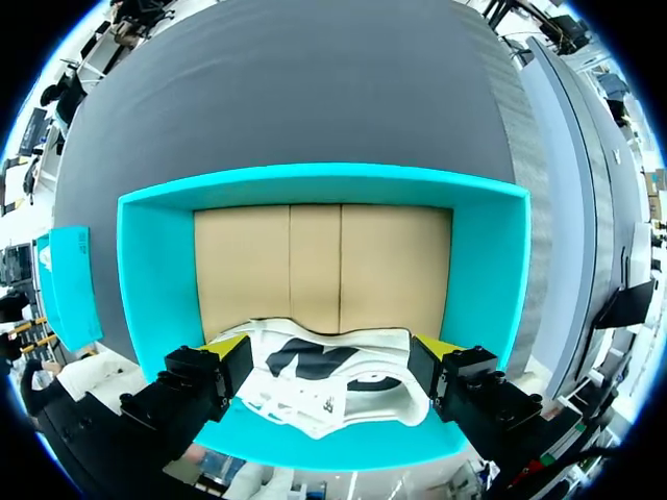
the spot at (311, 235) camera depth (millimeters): 265
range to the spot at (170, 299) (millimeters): 217
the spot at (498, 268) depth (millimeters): 161
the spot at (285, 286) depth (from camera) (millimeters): 272
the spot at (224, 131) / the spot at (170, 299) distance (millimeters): 246
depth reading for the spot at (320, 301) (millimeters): 272
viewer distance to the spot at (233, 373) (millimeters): 82
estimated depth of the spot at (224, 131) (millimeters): 261
